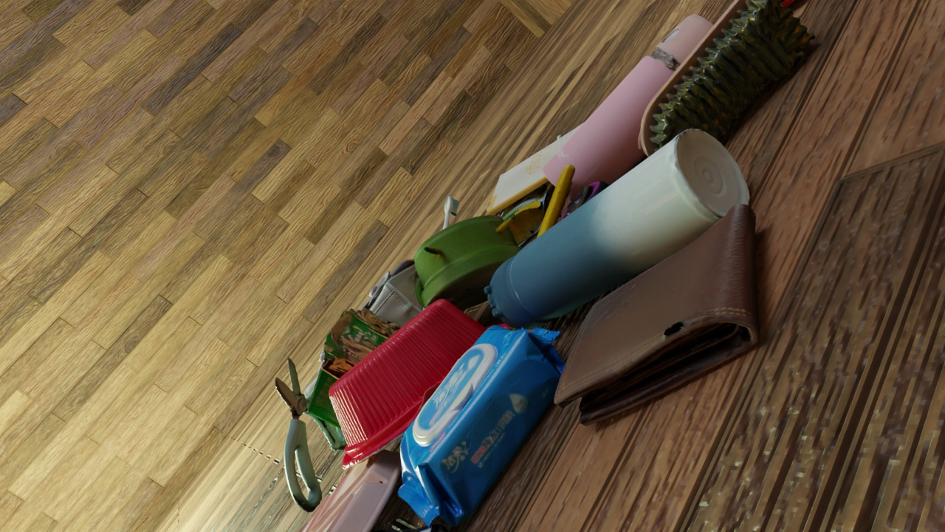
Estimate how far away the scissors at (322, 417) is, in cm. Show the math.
Opposite edges: (290, 358), (307, 511)
Actual span across the line of sight ≈ 17.4 cm
Span in pixels = √((307 - 290)² + (511 - 358)²) = 154 px
Focal length ≈ 680 px
Distance = focal length · actual span / span in pixels = 680 · 17.4 / 154 = 76.8 cm
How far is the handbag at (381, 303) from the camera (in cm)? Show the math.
Opposite edges: (302, 390), (418, 301)
Actual span across the line of sight ≈ 19.3 cm
Span in pixels = √((418 - 302)² + (390 - 301)²) = 146 px
Distance = focal length · actual span / span in pixels = 680 · 19.3 / 146 = 89.9 cm
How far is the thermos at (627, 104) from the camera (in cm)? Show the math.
Opposite edges: (707, 20), (551, 183)
Actual span across the line of sight ≈ 21.1 cm
Span in pixels = √((707 - 551)² + (183 - 20)²) = 226 px
Distance = focal length · actual span / span in pixels = 680 · 21.1 / 226 = 63.5 cm
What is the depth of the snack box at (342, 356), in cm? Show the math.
Opposite edges: (371, 311), (307, 414)
Actual span across the line of sight ≈ 13.7 cm
Span in pixels = √((371 - 307)² + (414 - 311)²) = 121 px
Distance = focal length · actual span / span in pixels = 680 · 13.7 / 121 = 77.0 cm
